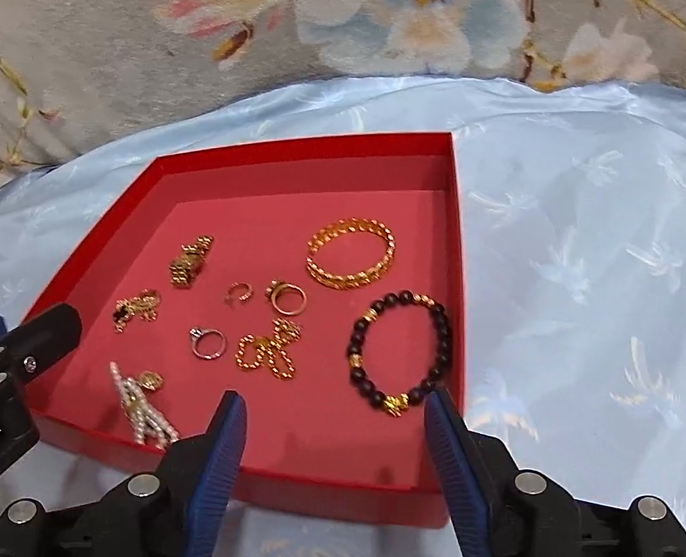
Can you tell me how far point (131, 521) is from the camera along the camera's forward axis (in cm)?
6.1

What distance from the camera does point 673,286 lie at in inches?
8.46

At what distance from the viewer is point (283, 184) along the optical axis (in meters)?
0.336

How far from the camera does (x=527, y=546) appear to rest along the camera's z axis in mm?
59

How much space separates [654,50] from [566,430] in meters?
0.422

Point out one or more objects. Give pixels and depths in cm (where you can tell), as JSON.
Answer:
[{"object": "pale blue satin cushion", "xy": [646, 280], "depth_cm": 22.0}, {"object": "gold chain", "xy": [270, 357]}]

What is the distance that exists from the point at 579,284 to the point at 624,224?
0.072 m

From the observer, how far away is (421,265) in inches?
10.26

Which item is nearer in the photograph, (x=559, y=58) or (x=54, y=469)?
(x=54, y=469)

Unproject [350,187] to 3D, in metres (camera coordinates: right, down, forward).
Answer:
(0.006, -0.070, 0.327)

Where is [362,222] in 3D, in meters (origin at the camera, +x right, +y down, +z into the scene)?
(0.013, -0.038, 0.290)

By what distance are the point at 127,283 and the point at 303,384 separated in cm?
17.0

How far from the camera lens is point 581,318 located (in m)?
0.209

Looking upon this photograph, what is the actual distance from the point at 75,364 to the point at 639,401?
0.332m

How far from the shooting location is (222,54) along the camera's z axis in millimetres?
394

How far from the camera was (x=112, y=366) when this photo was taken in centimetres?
20.8

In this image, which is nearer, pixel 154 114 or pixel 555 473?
pixel 555 473

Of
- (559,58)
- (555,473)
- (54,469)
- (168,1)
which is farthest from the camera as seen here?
(559,58)
